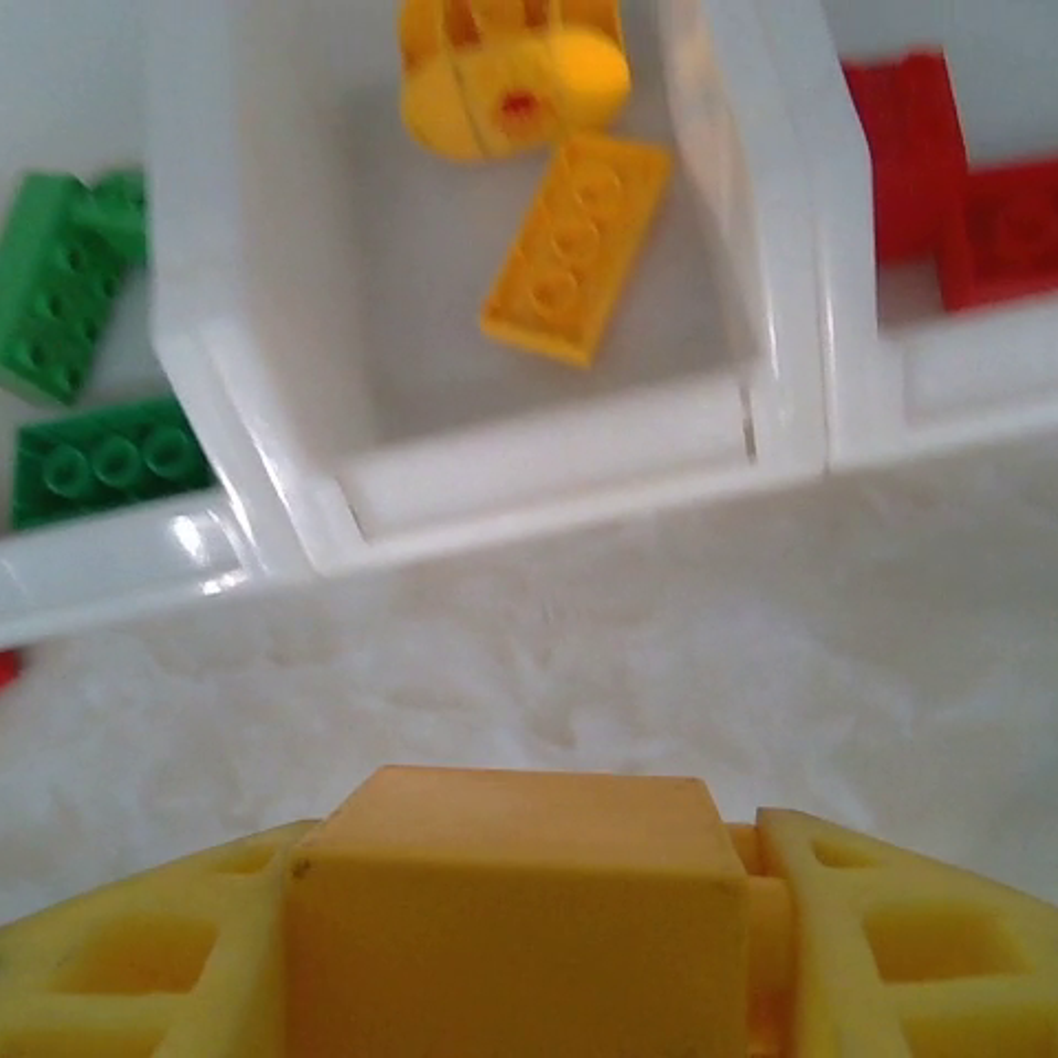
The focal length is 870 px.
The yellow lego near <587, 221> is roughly 3.2cm across.
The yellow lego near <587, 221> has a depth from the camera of 23.4cm.
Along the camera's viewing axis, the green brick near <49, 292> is 25.0cm out.
